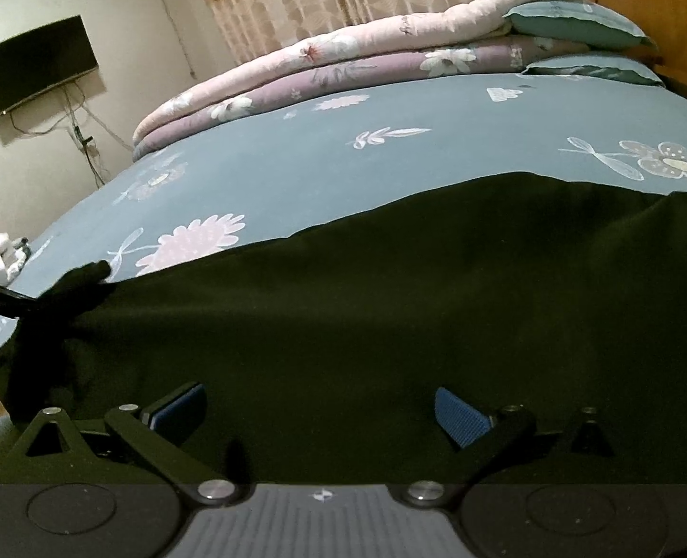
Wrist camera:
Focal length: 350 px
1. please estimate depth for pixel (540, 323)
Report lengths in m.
0.156 meters.
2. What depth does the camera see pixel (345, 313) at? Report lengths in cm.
19.9 centimeters.
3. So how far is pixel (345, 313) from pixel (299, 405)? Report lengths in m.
0.060 meters.
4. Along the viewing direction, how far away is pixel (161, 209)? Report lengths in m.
0.524 meters.
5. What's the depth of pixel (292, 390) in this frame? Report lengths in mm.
169 millimeters.
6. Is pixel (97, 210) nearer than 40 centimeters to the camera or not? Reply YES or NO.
NO.
